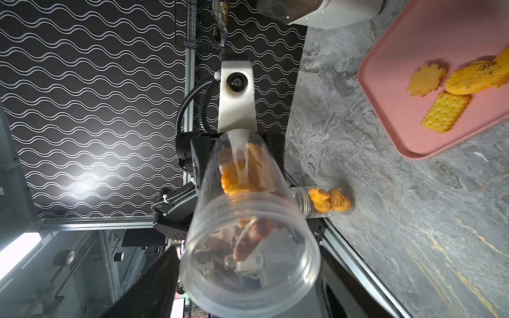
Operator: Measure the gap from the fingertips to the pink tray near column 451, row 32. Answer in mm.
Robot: 376
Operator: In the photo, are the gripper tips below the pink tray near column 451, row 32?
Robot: yes
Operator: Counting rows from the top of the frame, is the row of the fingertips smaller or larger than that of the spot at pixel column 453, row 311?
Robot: smaller
